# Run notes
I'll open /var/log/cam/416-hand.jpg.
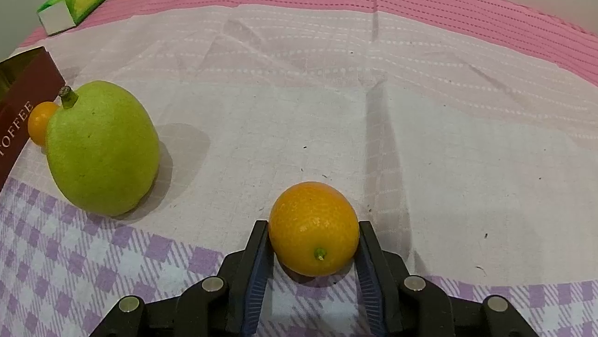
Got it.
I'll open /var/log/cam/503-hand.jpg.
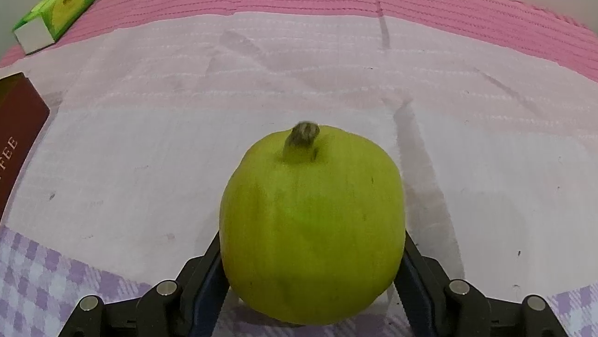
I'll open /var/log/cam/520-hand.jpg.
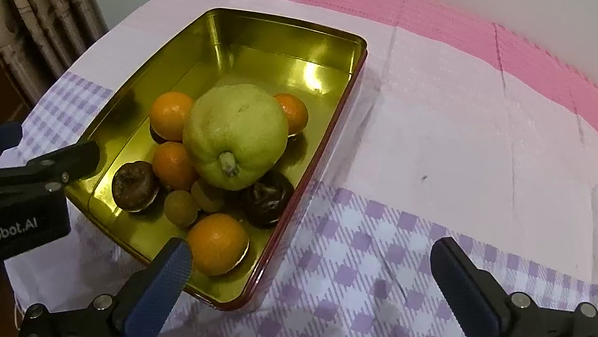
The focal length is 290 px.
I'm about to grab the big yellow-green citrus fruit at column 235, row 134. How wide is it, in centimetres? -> It's about 5.8 centimetres across.
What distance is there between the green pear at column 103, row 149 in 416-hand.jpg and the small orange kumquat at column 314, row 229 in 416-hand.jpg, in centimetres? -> My estimate is 9.4 centimetres.
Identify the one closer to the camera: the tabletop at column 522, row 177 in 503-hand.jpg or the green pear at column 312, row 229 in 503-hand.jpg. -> That's the green pear.
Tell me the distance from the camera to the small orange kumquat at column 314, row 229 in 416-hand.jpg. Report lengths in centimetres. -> 9.6 centimetres.
